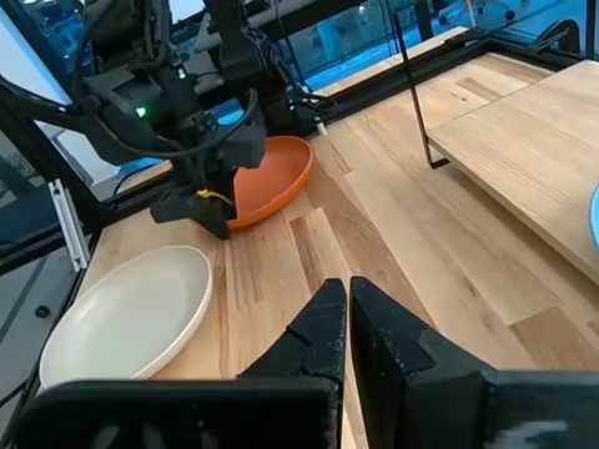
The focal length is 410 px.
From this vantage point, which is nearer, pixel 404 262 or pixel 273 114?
pixel 404 262

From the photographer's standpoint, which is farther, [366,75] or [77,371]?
[366,75]

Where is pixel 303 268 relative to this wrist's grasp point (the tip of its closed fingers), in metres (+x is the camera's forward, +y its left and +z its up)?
(0.319, 0.008, -0.028)

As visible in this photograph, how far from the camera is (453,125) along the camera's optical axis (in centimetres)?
44.1

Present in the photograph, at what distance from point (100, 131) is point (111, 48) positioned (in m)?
0.083

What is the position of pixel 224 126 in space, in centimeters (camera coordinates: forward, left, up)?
(43.2, 8.0, 10.4)

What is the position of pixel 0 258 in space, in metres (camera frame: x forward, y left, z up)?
(0.736, 0.538, -0.062)

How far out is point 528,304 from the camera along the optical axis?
29.7cm

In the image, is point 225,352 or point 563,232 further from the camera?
point 225,352

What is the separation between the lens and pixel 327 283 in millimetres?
98

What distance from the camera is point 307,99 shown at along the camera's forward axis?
70.1 cm

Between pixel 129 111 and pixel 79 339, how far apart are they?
28.6cm

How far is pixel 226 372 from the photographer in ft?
1.177

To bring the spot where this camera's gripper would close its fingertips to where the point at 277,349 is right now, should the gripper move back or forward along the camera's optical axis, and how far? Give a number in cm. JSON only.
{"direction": "back", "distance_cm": 4.2}

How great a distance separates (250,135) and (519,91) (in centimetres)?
30.1

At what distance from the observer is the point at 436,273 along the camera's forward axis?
354mm

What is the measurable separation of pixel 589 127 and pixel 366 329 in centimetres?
37.6

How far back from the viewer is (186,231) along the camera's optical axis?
1.920 feet

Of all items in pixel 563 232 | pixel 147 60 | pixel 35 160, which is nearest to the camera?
pixel 563 232

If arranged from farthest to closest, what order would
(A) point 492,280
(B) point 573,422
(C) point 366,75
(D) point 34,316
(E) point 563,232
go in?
(D) point 34,316 > (C) point 366,75 > (A) point 492,280 > (E) point 563,232 > (B) point 573,422

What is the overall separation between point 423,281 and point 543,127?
0.615 ft

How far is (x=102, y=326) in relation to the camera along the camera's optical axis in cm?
48.5

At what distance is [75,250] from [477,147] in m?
0.596

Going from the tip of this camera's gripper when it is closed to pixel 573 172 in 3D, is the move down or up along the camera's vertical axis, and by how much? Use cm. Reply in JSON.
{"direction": "up", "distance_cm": 6.0}

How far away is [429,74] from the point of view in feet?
2.207

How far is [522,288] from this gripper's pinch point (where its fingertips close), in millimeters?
258

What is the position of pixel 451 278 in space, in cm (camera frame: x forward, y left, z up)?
(34.4, -13.0, -4.7)
